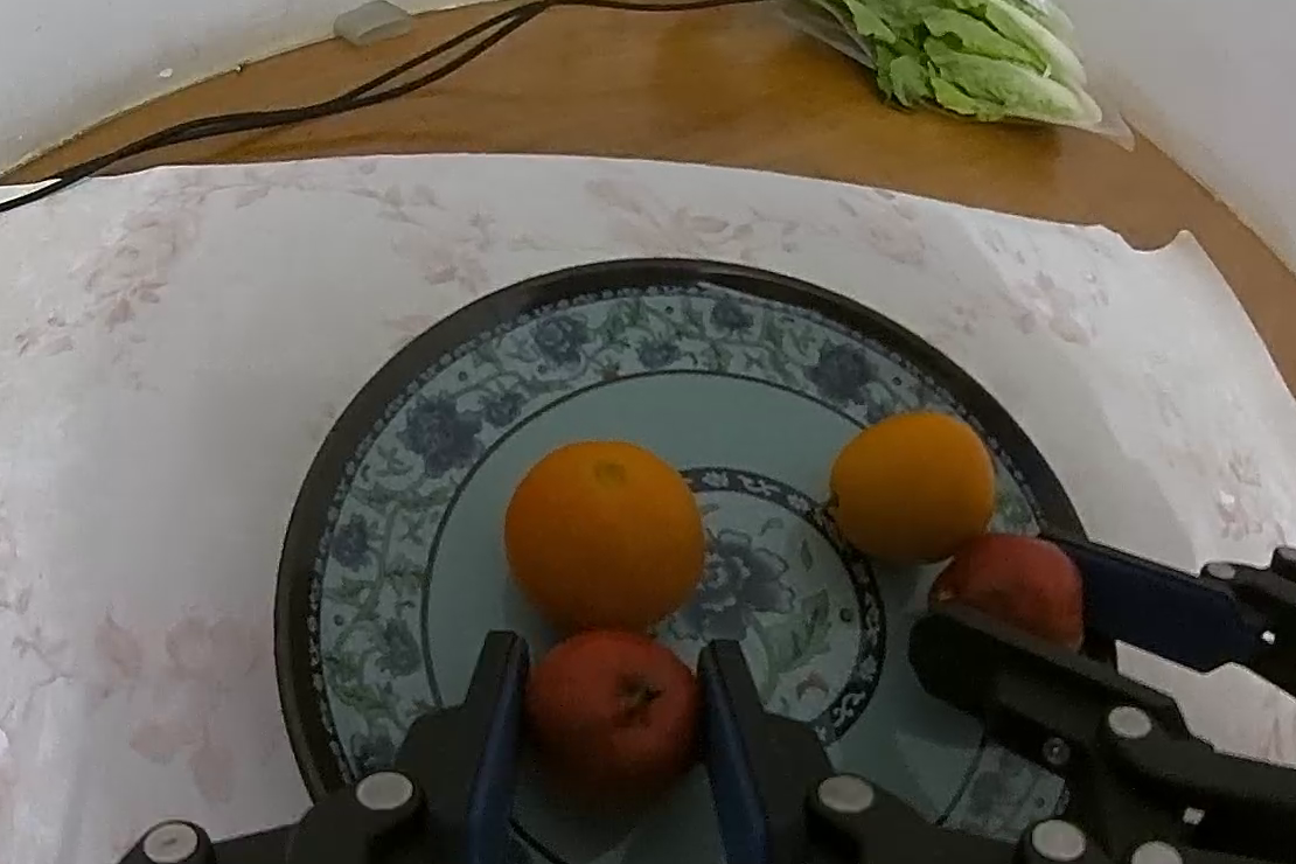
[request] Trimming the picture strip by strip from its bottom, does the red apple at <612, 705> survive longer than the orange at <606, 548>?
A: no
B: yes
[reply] A
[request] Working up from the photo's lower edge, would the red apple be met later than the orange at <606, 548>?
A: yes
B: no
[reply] B
